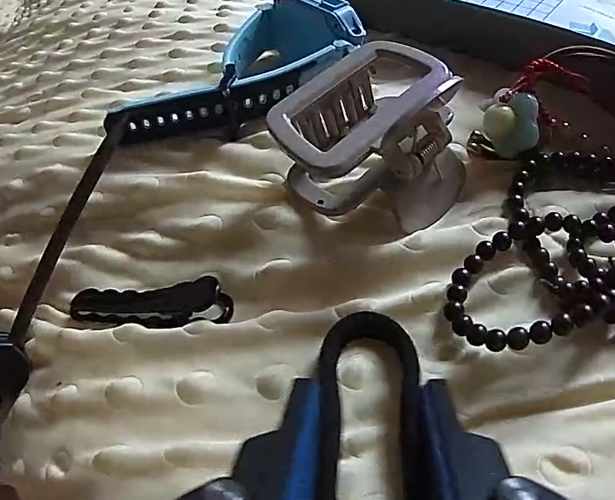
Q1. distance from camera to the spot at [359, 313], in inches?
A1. It's 5 inches away.

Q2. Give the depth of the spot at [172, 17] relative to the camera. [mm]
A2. 276 millimetres from the camera.

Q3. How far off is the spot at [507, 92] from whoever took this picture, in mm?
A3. Roughly 161 millimetres from the viewpoint.

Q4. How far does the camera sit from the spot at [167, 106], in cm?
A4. Somewhere near 18 centimetres.

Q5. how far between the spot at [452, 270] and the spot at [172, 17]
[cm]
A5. The distance is about 23 centimetres.

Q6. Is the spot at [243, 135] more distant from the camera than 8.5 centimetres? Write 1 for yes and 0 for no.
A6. 1

